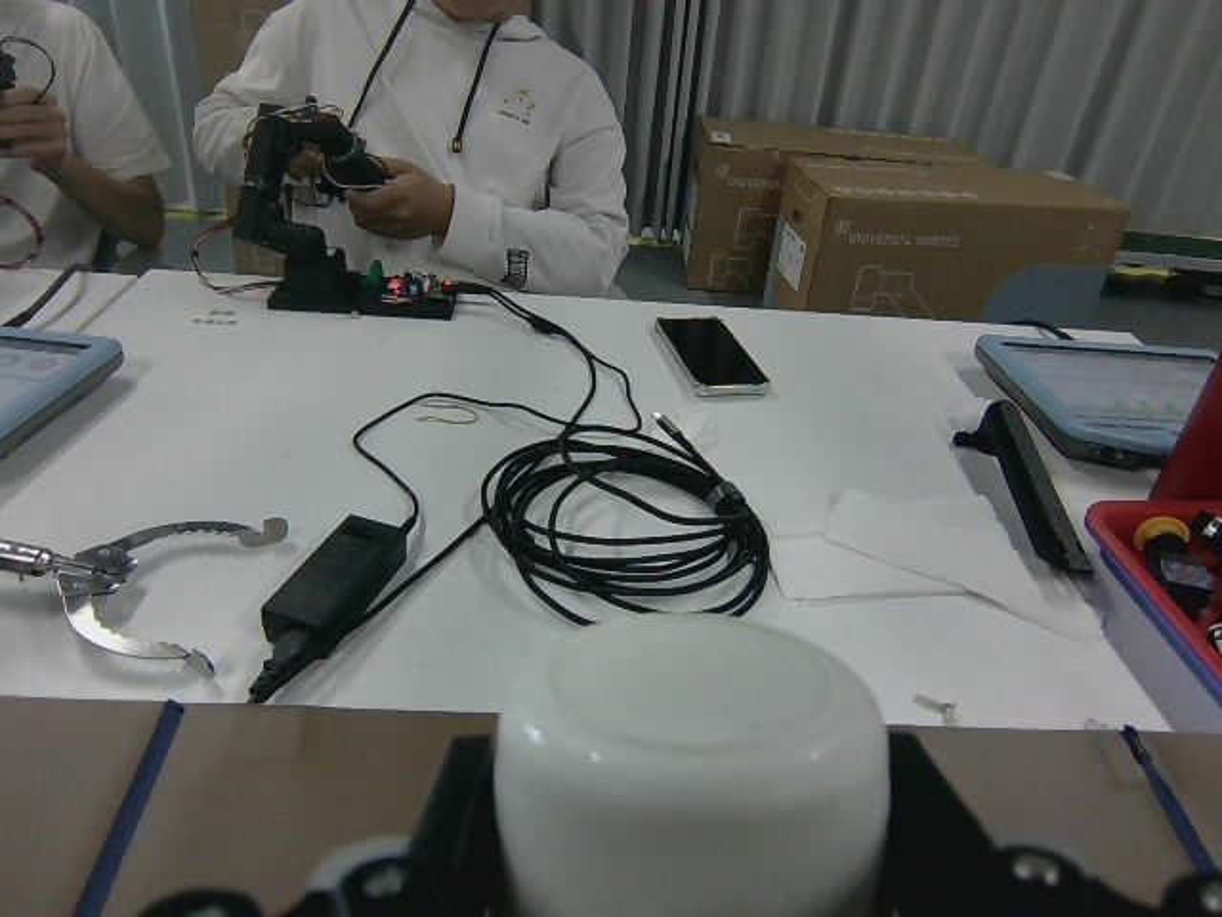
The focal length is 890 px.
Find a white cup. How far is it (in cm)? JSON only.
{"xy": [694, 763], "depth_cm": 11.1}
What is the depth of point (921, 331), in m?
1.05
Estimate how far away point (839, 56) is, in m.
3.02
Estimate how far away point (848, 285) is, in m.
2.53
